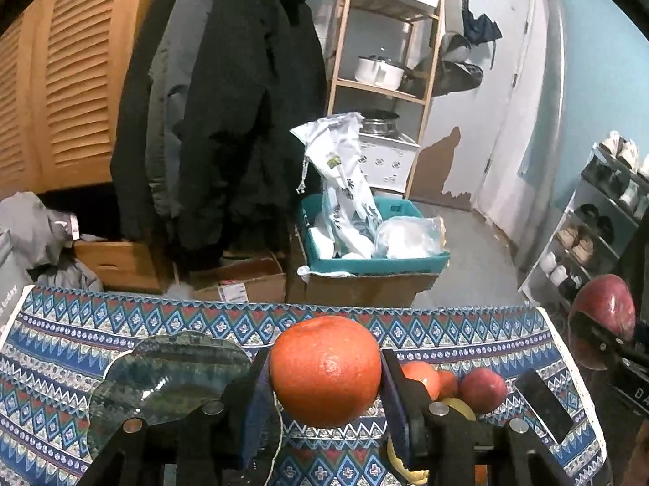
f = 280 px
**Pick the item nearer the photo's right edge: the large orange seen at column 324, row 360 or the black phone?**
The black phone.

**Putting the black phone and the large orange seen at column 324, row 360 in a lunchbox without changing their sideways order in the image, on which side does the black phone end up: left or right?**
Right.

